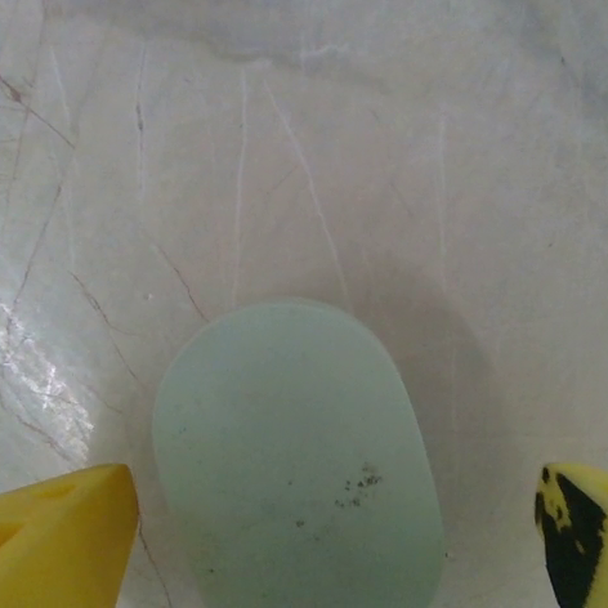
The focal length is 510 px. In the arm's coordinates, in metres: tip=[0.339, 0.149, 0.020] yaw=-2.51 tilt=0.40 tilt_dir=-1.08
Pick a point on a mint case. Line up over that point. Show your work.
Mint case: at (298, 454)
Spot straight below the gripper: (335, 491)
Offset right in the picture: about -0.006 m
Offset up in the picture: about 0.012 m
Picture right, in the arm's axes = (cos(yaw), sin(yaw)) = (cos(-2.51), sin(-2.51)) = (-0.807, -0.590)
Picture up, in the arm's axes = (-sin(yaw), cos(yaw)) = (0.590, -0.807)
Move = offset right * picture right + offset up * picture up = -0.006 * (-0.807, -0.590) + 0.012 * (0.590, -0.807) = (0.012, -0.006) m
New position = tip + move = (0.339, 0.149) + (0.012, -0.006) = (0.351, 0.143) m
Distance to move = sqrt(0.012^2 + (-0.006)^2) = 0.013 m
Already lined up (within 0.02 m)? 0.013 < 0.02, so yes
